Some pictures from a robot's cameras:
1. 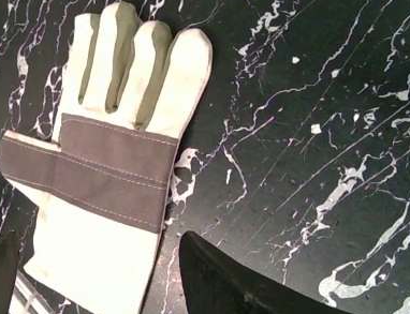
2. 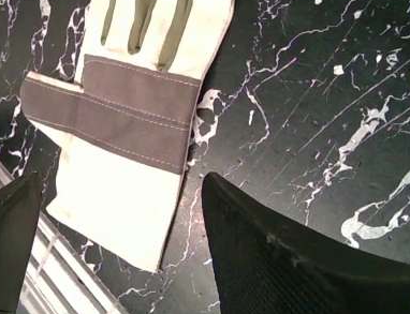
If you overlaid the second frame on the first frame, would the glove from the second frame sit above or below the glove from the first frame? Above.
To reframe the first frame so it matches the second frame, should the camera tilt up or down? Down.
